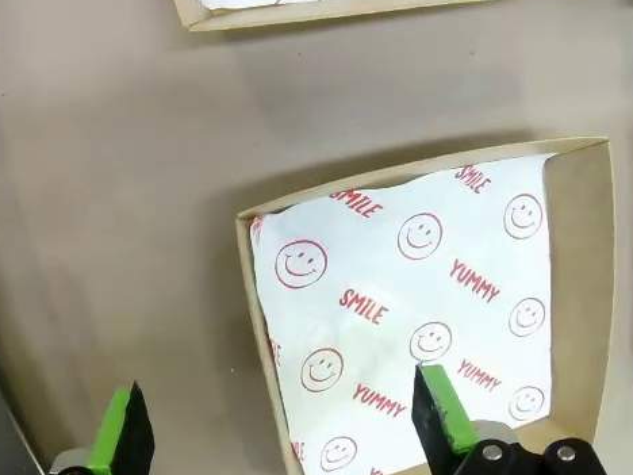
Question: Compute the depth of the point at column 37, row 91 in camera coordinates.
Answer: Roughly 14.2cm from the viewpoint.

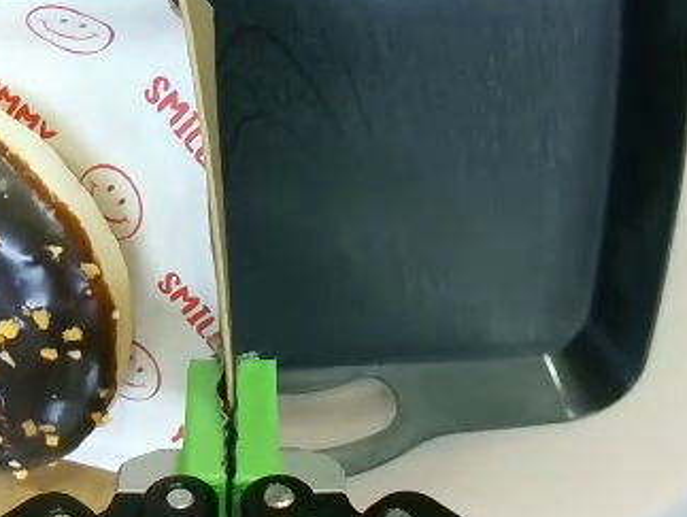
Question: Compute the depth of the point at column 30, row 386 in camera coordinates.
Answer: Roughly 14.8cm from the viewpoint.

